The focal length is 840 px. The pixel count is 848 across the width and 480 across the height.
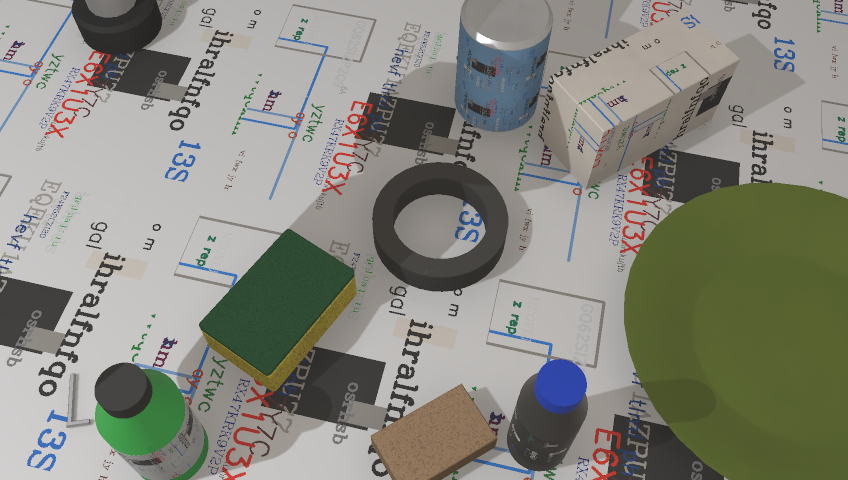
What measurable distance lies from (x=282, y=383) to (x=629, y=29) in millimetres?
472

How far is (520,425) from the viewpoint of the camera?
1.787ft

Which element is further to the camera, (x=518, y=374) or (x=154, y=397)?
(x=518, y=374)

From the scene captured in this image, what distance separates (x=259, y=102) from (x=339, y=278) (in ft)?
0.72

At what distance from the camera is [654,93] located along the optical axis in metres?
0.67

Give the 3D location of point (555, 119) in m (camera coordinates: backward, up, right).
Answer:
(-0.703, 0.100, 0.109)

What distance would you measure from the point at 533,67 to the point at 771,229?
234 millimetres

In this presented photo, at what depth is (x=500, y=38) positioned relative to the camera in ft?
2.15

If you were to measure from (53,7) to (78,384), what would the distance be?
0.40m

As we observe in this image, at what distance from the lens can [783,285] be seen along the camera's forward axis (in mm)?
666

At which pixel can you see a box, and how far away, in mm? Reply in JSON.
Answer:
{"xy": [635, 97], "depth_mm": 665}

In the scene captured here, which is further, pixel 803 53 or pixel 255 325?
pixel 803 53

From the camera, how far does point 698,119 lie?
738mm

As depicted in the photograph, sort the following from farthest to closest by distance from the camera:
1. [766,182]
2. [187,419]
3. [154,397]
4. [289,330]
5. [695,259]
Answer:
[766,182]
[695,259]
[289,330]
[187,419]
[154,397]

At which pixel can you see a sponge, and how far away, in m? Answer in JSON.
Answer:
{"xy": [279, 309], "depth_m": 0.612}

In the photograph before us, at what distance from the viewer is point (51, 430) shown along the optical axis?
60.2 centimetres

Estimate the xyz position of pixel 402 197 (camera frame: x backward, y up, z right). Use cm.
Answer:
(-68.7, 3.5, -1.8)

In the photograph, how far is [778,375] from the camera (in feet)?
2.06

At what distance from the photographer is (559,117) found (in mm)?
695
